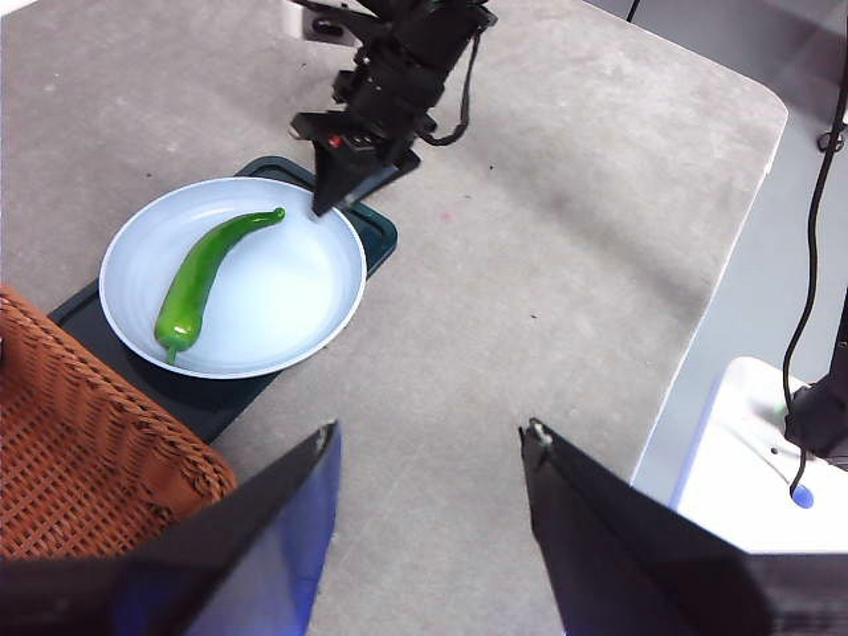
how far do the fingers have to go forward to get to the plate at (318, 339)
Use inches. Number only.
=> 12.3
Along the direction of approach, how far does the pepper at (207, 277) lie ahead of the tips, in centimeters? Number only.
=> 33.6
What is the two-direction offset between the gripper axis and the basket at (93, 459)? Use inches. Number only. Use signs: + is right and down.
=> -8.8, 6.0
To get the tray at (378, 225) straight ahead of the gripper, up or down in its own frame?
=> down
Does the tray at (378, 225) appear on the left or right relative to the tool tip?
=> left
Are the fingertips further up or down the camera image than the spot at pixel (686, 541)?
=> Up
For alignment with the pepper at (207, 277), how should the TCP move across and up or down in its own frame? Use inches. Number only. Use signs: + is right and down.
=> -6.9, 2.5
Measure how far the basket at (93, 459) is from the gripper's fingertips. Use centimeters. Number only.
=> 35.2
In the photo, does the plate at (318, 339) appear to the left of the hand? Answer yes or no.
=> Yes
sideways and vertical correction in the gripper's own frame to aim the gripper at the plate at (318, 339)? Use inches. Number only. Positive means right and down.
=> -3.5, 4.1
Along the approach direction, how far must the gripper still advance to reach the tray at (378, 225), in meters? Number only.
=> 0.428
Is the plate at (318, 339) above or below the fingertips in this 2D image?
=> Above
